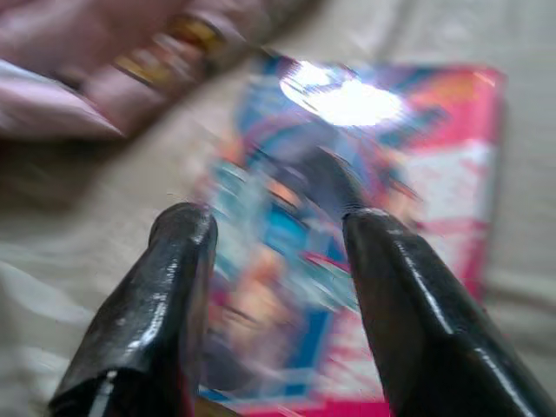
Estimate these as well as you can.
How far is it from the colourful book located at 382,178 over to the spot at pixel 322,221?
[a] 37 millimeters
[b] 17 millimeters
[a]
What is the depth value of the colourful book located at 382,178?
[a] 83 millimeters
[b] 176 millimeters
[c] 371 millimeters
[b]
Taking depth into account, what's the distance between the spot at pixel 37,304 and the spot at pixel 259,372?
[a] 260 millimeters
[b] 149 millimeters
[b]
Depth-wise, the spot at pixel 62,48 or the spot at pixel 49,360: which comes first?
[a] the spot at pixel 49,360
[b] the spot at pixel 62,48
[a]
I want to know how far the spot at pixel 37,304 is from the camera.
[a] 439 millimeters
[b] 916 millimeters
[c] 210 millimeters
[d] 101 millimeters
[c]
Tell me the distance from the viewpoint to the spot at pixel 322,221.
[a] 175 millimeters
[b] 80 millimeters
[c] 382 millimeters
[a]
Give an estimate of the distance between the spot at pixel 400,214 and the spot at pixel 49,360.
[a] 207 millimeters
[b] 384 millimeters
[a]
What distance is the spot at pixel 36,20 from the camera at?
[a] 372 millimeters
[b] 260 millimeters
[b]
